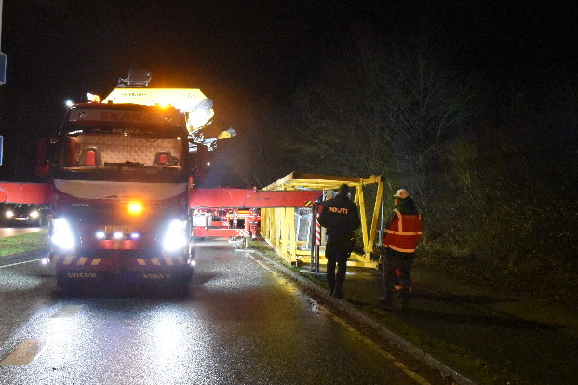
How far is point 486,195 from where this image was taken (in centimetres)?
1319

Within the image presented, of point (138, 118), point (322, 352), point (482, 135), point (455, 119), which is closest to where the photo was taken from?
point (322, 352)

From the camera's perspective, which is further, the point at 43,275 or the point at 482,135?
the point at 482,135

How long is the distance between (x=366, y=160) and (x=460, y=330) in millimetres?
15860

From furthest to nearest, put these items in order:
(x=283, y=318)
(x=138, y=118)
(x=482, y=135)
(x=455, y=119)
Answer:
1. (x=455, y=119)
2. (x=482, y=135)
3. (x=138, y=118)
4. (x=283, y=318)

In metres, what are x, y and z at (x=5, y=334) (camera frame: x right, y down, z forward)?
(-3.52, 1.76, 6.86)

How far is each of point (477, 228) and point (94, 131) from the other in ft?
29.7

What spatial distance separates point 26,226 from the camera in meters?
34.5

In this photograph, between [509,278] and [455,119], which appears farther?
[455,119]

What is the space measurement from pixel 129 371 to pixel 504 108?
53.4 feet

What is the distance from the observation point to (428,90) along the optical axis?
20.6m

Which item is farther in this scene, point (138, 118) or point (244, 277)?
point (244, 277)

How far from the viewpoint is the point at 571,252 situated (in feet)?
32.7

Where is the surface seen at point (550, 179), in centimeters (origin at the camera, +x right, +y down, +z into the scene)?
(493, -24, 1076)

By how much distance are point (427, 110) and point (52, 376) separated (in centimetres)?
1773

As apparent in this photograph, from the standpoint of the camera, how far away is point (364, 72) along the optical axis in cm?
2236

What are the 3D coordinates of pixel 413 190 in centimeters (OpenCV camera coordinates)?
(425, -8, 1928)

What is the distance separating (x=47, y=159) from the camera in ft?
32.5

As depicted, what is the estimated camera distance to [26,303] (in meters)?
8.90

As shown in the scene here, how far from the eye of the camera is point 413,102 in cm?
2098

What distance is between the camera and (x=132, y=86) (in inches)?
607

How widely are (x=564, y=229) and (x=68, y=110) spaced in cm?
912

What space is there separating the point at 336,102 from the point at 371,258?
417 inches
